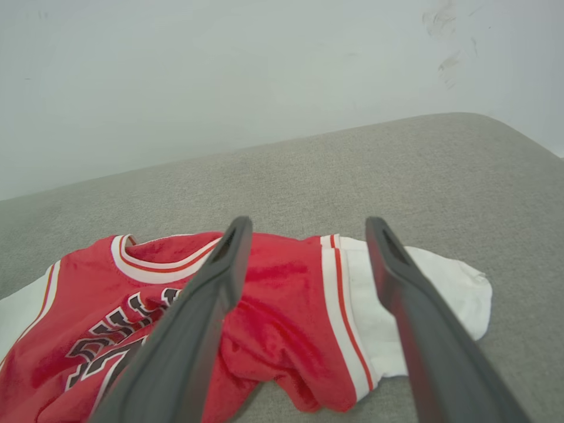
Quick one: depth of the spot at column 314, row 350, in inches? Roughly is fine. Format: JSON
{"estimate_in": 7}
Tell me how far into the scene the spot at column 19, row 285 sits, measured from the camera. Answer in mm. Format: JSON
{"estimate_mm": 317}
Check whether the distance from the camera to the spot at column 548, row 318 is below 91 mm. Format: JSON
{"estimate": false}
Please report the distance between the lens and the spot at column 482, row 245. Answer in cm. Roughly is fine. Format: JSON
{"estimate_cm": 23}
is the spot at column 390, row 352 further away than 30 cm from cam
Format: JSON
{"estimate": false}
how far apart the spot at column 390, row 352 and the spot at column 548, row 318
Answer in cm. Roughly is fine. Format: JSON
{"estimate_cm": 11}
